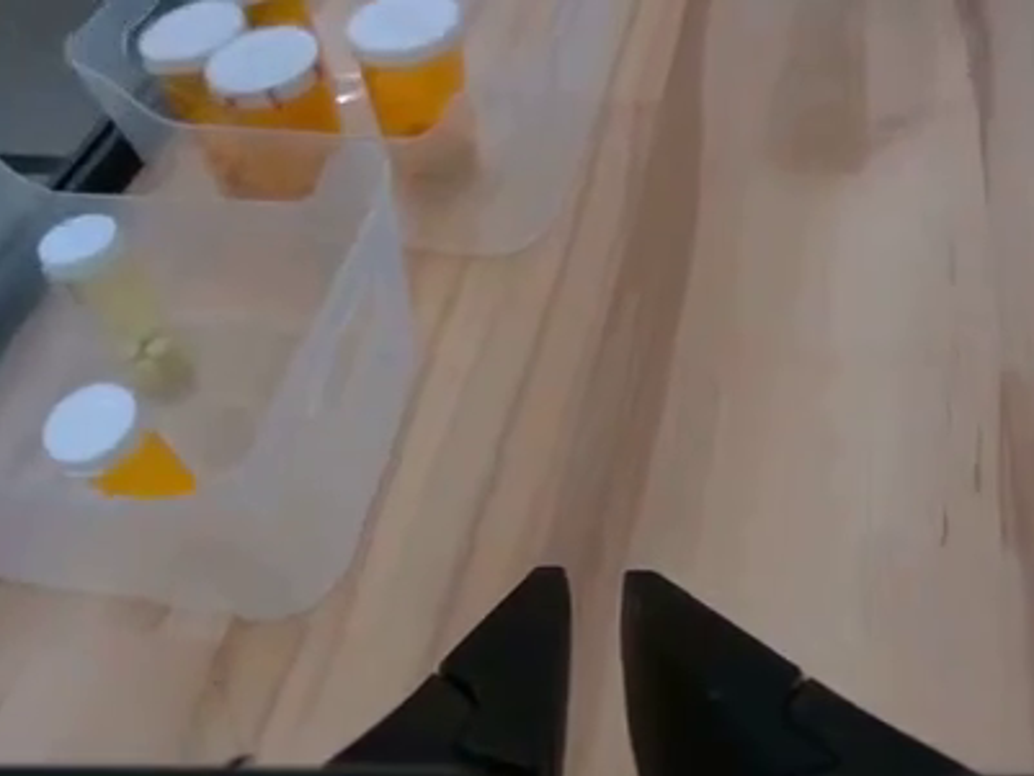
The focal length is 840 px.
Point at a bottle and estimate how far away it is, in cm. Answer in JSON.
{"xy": [88, 261], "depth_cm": 26.8}
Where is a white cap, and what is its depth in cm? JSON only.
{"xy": [179, 39], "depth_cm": 33.5}
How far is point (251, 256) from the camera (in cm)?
31.1
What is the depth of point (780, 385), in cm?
29.3
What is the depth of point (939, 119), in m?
0.367
